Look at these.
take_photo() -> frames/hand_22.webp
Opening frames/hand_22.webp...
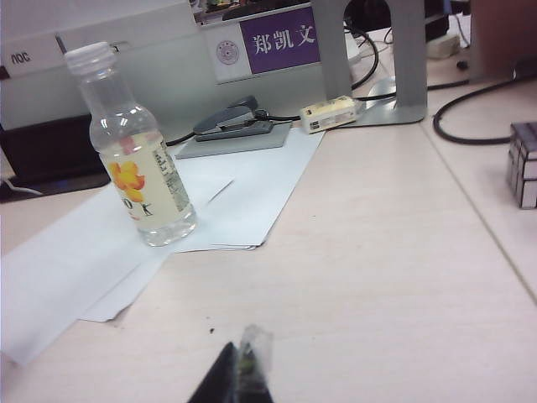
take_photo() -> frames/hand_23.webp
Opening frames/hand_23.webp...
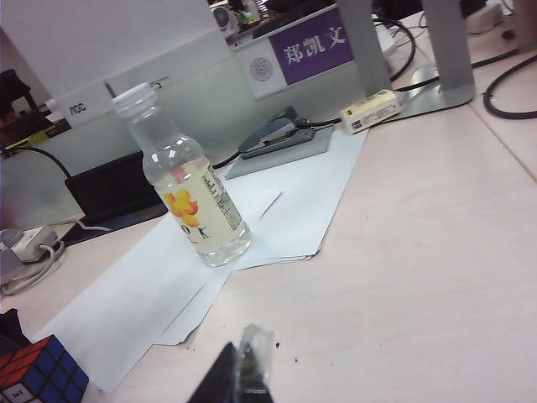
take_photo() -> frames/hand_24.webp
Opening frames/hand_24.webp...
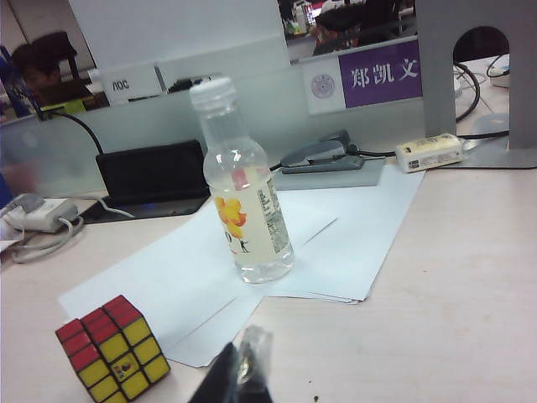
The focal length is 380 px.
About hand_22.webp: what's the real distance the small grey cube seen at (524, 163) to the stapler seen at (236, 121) approx. 16.8 in
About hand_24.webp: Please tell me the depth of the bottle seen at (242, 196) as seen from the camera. approx. 13.9 in
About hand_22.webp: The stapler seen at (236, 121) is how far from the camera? approx. 24.8 in
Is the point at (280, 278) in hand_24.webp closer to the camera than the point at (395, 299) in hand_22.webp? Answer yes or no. no
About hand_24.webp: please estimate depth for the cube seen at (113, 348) approx. 11.2 in
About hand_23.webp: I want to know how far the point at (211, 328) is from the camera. approx. 13.8 in
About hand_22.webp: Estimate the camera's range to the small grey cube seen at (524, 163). approx. 12.3 in
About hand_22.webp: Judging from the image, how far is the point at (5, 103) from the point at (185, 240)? approx. 21.2 in
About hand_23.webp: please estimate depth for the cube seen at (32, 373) approx. 12.0 in
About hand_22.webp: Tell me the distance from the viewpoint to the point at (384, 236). approx. 13.5 in
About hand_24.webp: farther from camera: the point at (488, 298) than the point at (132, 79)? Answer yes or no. no
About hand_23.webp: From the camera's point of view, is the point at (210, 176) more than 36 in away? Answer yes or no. no
